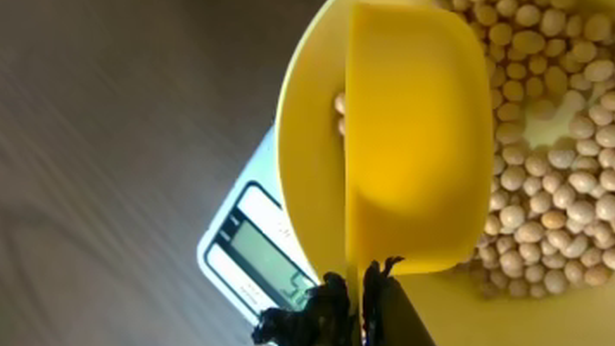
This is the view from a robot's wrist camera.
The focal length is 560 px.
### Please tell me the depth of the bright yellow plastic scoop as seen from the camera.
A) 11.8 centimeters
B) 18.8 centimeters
A) 11.8 centimeters

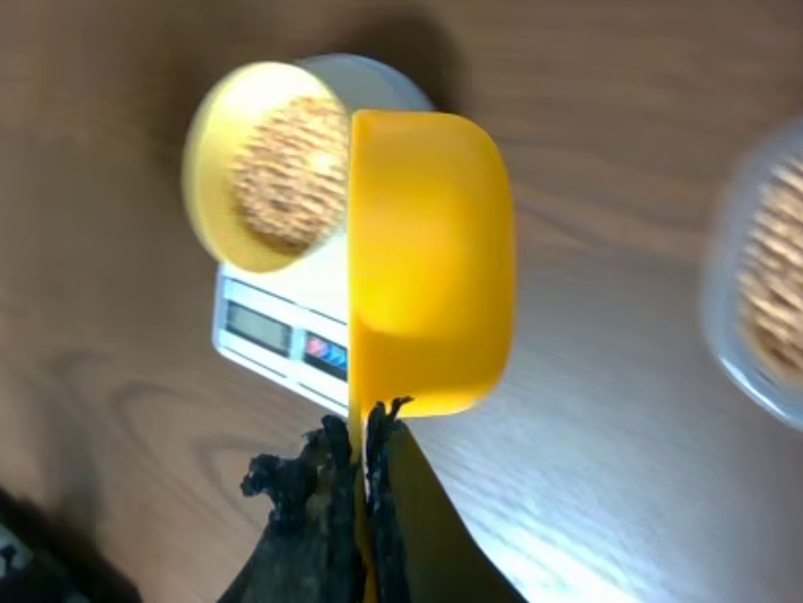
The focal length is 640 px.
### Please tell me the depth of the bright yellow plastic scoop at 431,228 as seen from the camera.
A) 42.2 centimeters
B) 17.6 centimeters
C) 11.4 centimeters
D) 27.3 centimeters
C) 11.4 centimeters

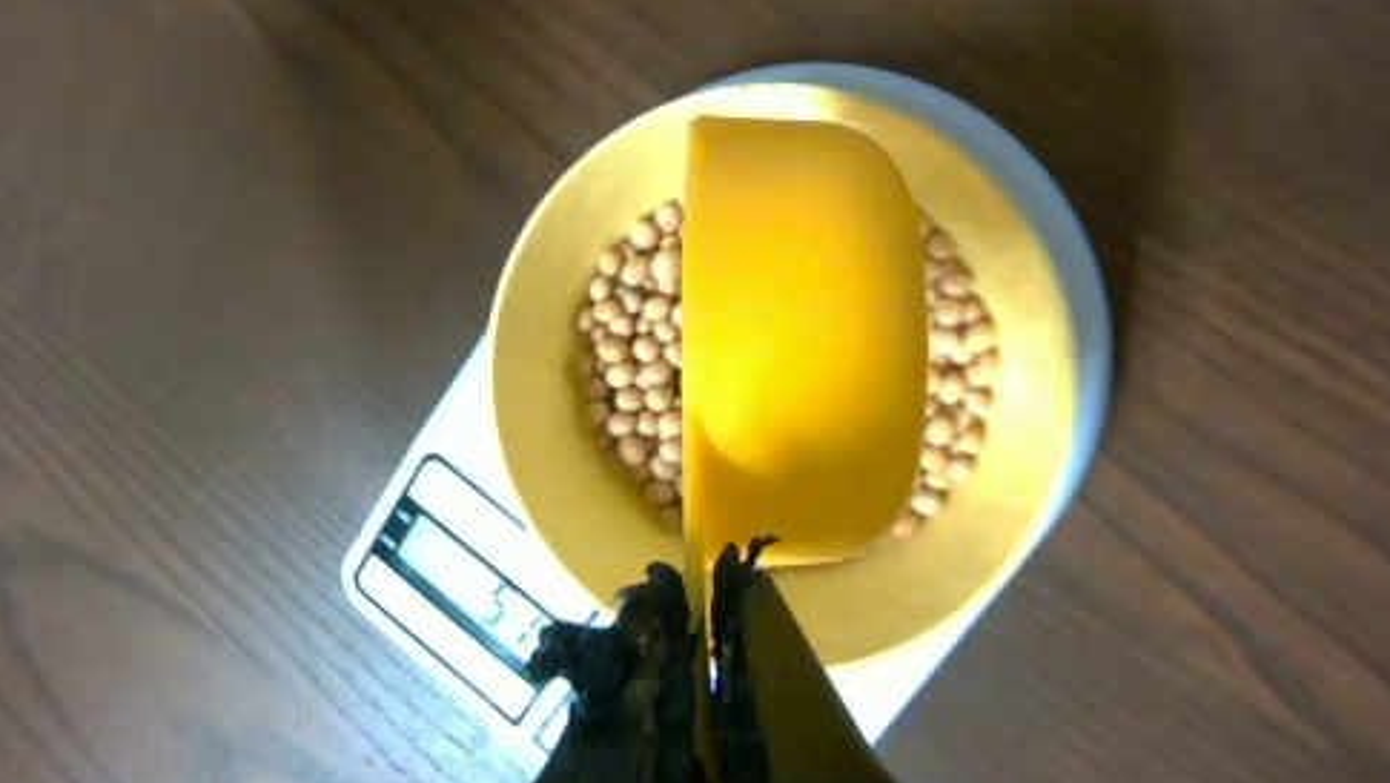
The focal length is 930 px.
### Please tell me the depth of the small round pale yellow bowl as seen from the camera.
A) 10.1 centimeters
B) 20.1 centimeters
B) 20.1 centimeters

